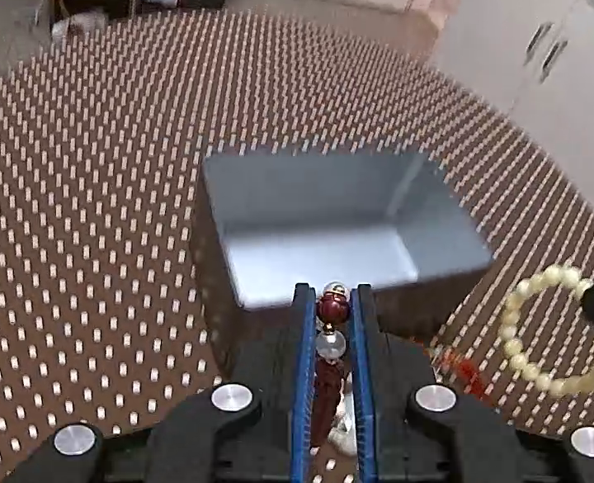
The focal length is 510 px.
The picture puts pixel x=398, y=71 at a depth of 506 mm.
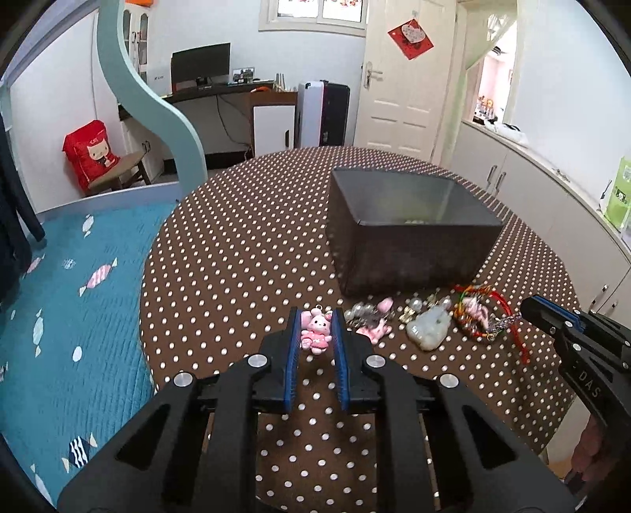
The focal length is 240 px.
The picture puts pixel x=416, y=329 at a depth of 161 mm.
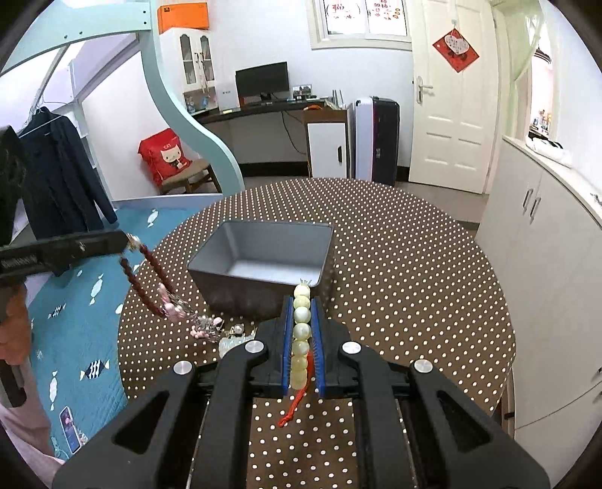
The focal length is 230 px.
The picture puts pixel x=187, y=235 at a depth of 400 mm.
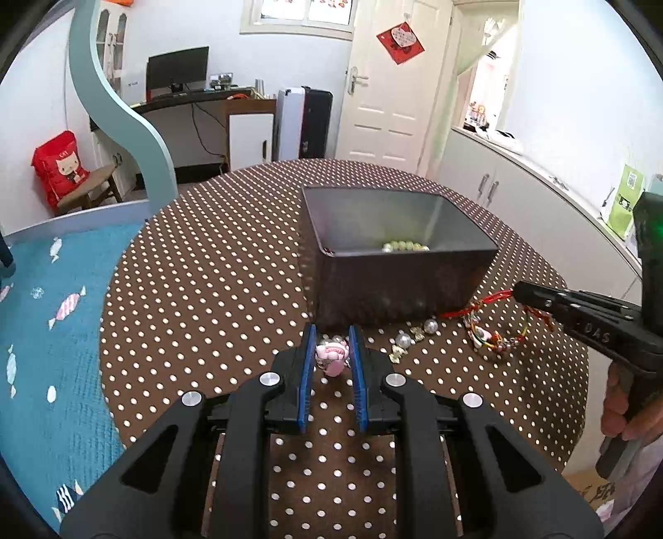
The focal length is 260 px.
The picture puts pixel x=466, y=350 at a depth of 177 mm.
